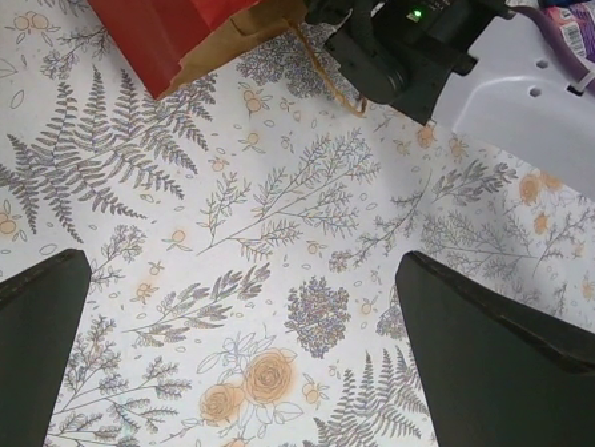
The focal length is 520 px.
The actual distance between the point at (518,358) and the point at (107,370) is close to 298 mm.
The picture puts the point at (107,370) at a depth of 329 mm.
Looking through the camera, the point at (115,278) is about 328 mm away.
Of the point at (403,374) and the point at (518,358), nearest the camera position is the point at (518,358).
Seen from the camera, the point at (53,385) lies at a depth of 122 mm.
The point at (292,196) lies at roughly 391 mm from the camera.
